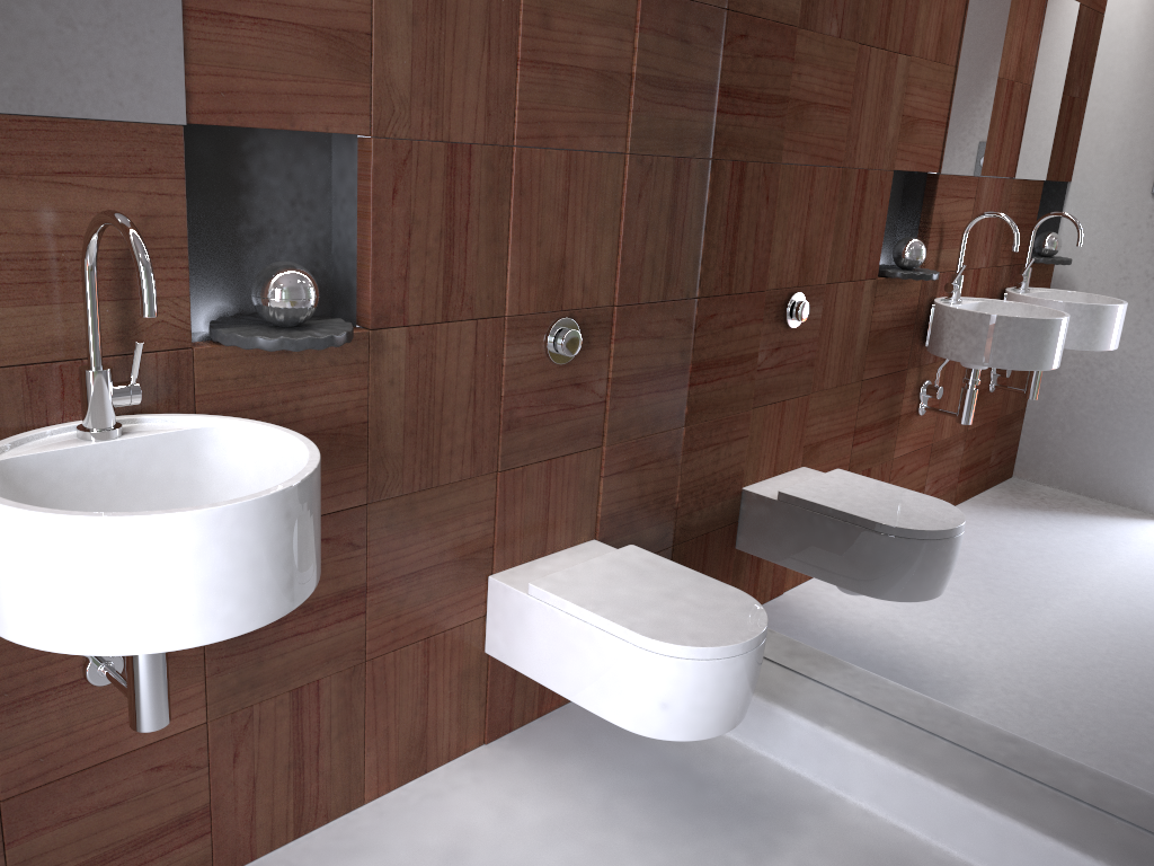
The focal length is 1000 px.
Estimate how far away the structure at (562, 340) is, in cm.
205.5
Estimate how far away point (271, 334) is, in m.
1.58
